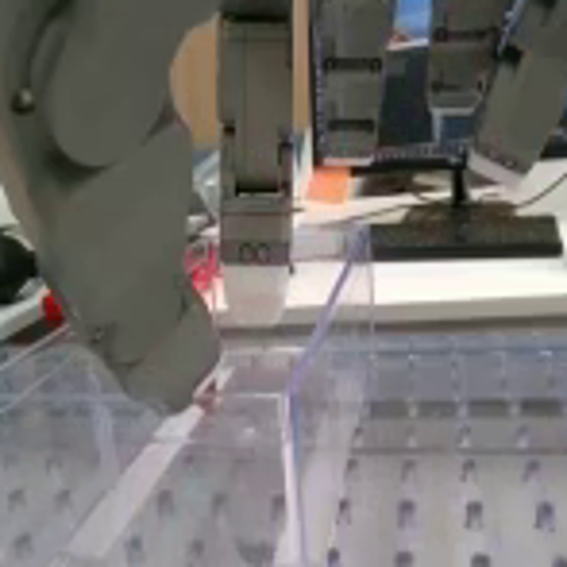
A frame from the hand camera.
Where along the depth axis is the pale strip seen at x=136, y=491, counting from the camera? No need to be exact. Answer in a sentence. That's 16cm.
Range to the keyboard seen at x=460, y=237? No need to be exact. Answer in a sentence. The depth is 79cm.
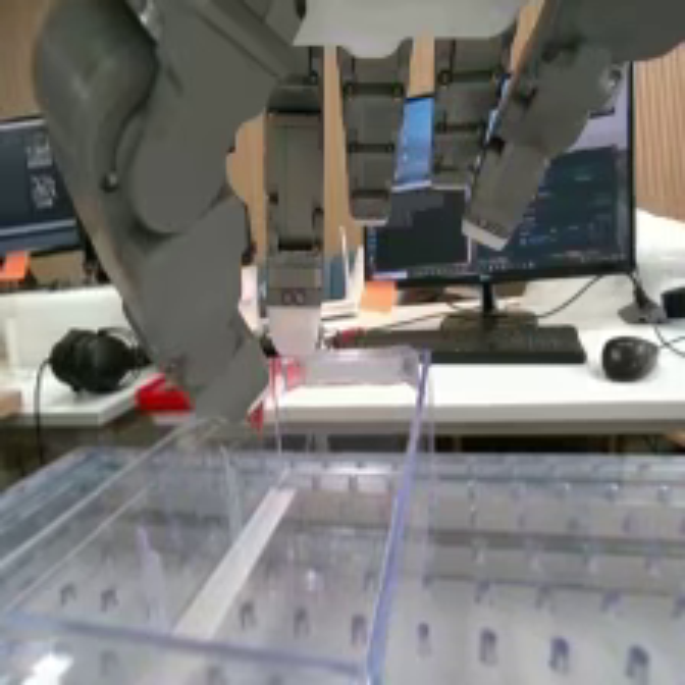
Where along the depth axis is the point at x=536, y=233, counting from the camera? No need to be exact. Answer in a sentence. That's 85cm.
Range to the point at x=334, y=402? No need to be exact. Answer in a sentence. The depth is 28cm.
